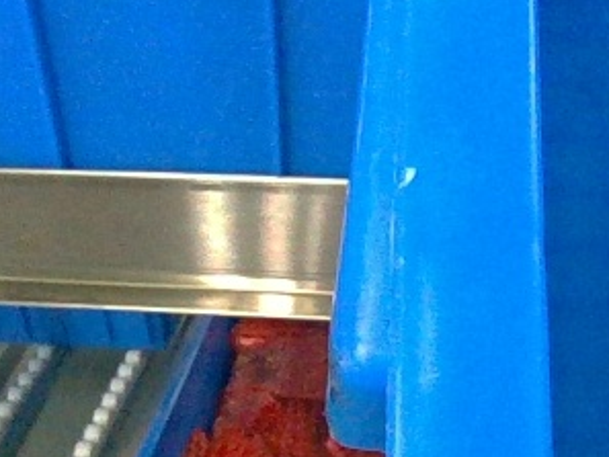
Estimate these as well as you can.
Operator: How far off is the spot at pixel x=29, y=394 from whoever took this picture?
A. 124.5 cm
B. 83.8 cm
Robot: A
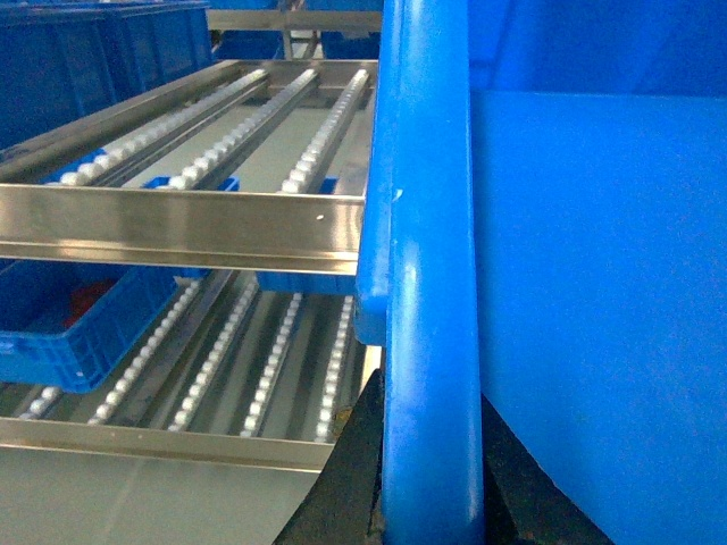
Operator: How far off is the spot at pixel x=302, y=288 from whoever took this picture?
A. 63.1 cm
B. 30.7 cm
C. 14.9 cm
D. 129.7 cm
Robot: D
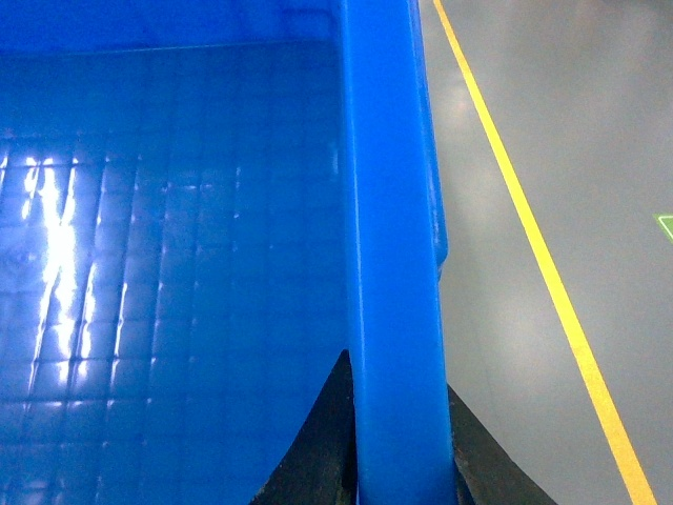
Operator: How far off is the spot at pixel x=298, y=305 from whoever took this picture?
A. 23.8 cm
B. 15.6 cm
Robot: A
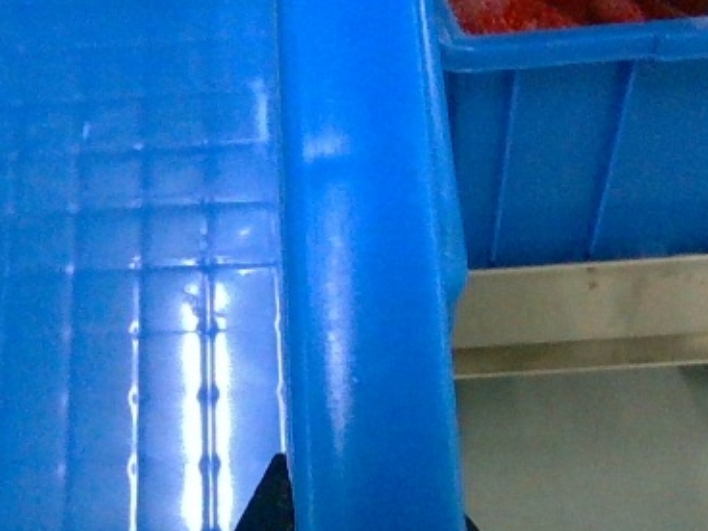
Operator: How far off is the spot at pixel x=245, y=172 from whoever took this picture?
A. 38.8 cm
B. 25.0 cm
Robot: B
